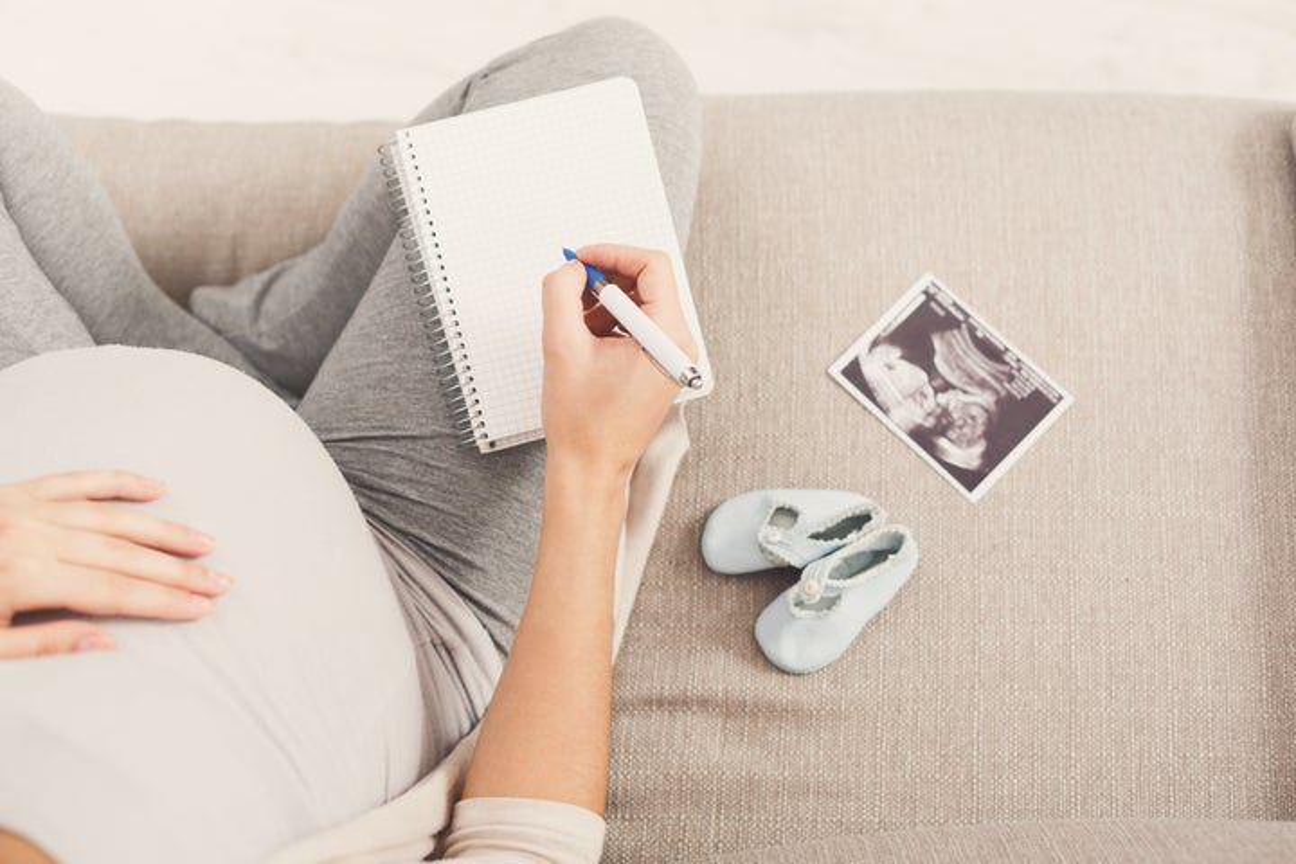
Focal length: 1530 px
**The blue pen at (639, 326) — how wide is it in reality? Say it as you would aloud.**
twelve millimetres

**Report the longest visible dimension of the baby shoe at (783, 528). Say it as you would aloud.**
one hundred five millimetres

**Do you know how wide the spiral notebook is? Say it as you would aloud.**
one hundred seventy-four millimetres

